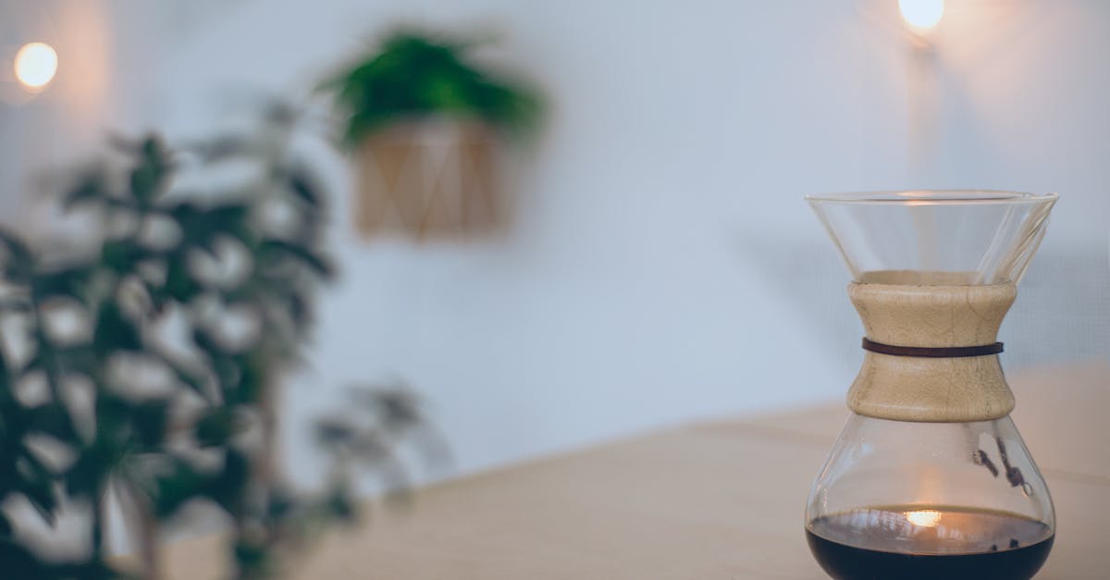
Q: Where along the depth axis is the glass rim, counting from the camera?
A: roughly 90.0 cm
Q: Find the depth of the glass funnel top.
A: roughly 83.5 cm
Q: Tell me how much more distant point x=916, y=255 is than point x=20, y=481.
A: roughly 20.7 cm
